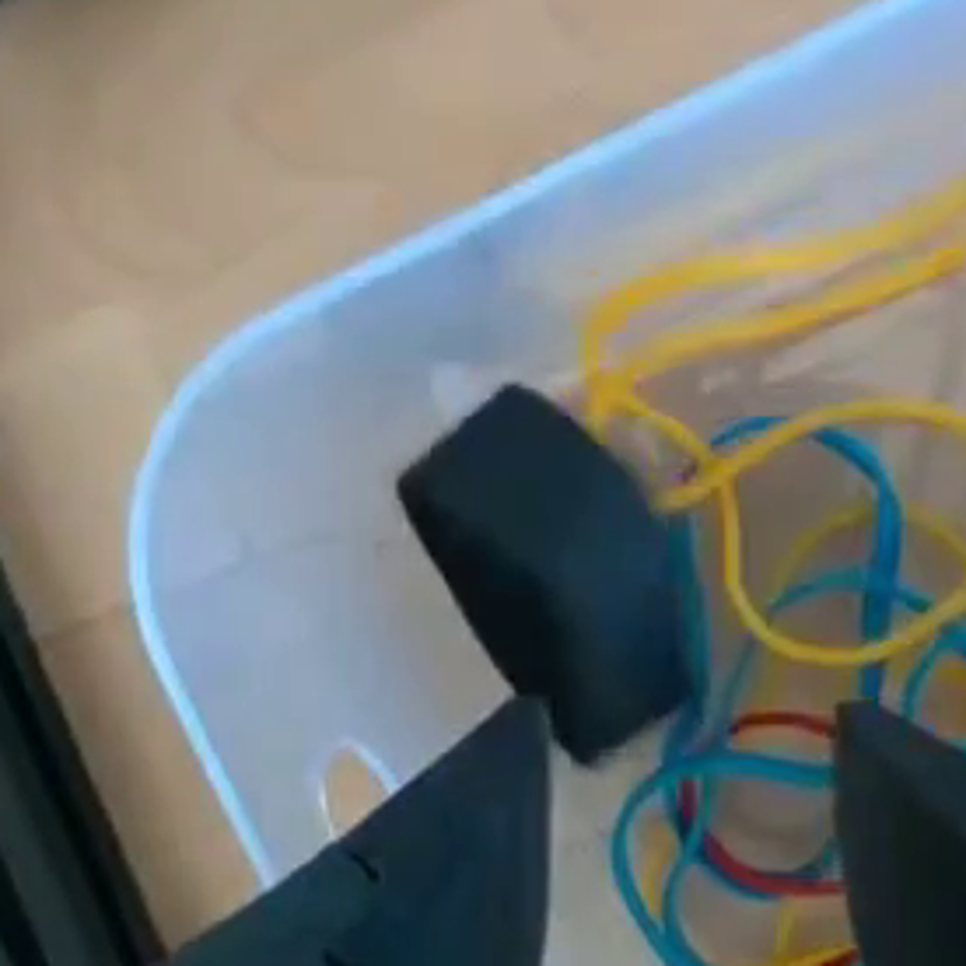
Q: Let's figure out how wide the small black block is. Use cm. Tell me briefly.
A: 3.1 cm
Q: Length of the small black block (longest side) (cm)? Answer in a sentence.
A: I make the small black block about 5.1 cm.
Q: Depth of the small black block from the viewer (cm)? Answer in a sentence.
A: It's roughly 15.3 cm from the lens.
